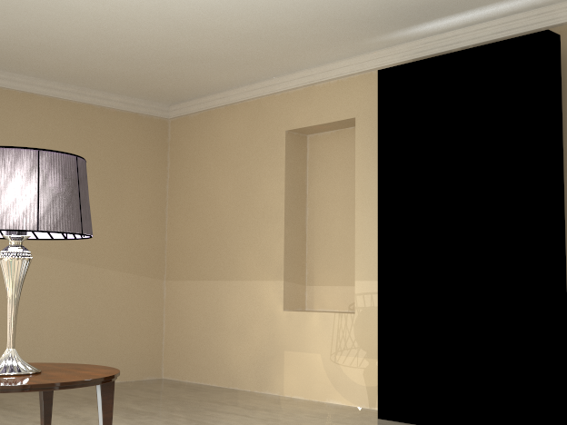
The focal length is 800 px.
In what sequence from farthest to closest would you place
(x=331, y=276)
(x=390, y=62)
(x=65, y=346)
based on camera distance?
(x=65, y=346) → (x=331, y=276) → (x=390, y=62)

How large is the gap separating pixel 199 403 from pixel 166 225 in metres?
2.03

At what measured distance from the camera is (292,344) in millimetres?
5790

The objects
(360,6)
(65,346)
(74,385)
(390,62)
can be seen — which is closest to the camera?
(74,385)

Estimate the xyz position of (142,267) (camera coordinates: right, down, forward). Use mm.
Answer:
(-1189, 462, 6835)

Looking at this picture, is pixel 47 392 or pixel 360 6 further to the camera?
pixel 360 6

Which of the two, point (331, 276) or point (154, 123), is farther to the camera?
point (154, 123)

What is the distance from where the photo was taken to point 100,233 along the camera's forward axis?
6.58 metres

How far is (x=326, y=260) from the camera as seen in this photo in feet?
19.4

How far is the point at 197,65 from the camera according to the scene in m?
5.81

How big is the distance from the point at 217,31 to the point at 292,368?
7.92 feet

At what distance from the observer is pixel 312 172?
6.10 metres

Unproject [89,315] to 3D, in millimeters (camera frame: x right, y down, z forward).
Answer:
(-1541, 819, 6472)

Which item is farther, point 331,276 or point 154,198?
point 154,198

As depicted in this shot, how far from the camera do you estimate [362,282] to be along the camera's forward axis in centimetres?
535

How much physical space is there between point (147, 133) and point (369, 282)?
8.70ft

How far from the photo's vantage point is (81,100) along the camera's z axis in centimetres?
650

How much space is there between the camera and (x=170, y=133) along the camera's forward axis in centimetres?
709

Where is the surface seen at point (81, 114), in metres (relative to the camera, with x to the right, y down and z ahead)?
(-1.63, -0.79, 6.52)

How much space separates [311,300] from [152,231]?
5.54 ft

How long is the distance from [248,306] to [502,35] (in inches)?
110

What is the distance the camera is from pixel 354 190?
5764 millimetres

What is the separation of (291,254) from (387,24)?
1928 millimetres
